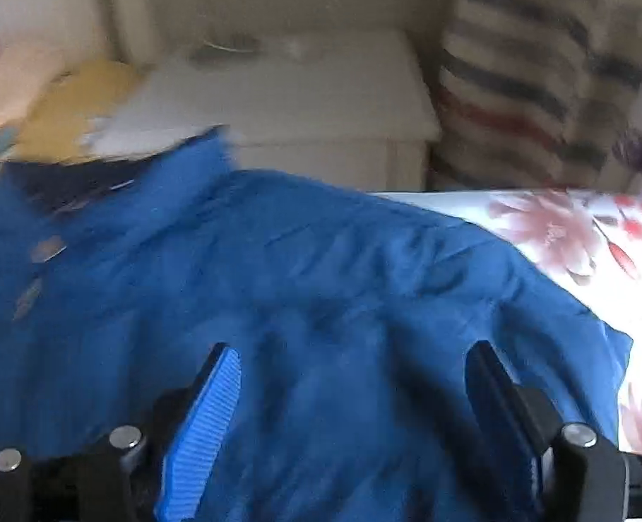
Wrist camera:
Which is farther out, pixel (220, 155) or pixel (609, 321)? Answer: It's pixel (220, 155).
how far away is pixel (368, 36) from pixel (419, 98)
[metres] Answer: It's about 0.27 m.
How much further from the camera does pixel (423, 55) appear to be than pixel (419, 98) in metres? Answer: Approximately 0.17 m.
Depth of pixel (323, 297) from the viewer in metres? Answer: Roughly 0.18 m from the viewpoint.
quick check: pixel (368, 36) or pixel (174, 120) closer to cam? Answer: Pixel (174, 120) sits closer.
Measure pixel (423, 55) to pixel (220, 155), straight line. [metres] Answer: The distance is about 0.70 m.
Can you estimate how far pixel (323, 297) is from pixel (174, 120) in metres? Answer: That's roughly 0.55 m.
